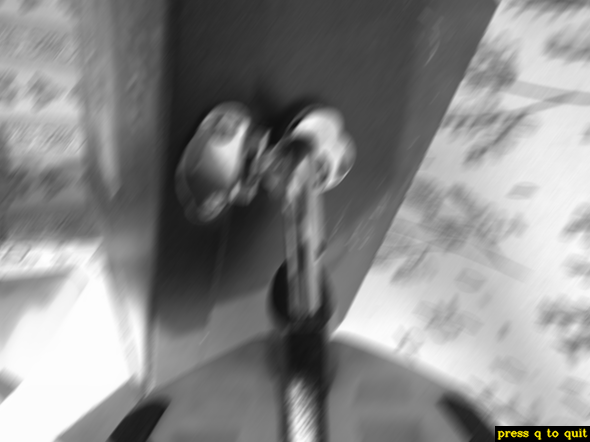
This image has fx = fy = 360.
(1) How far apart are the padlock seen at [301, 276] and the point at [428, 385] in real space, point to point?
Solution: 3.1 centimetres
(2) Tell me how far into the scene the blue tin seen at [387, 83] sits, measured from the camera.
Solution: 7.8 centimetres
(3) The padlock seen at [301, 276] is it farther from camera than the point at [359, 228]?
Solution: no
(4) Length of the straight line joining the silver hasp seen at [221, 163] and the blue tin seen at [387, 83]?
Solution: 4.0 centimetres
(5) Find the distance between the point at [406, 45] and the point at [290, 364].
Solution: 6.9 centimetres
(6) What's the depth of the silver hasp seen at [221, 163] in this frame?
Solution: 6.9 centimetres
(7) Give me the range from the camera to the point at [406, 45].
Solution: 7.4 centimetres
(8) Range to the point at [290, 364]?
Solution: 7.1 centimetres
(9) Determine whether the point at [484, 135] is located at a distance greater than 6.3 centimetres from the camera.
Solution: yes
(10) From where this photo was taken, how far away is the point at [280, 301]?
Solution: 7.7 centimetres
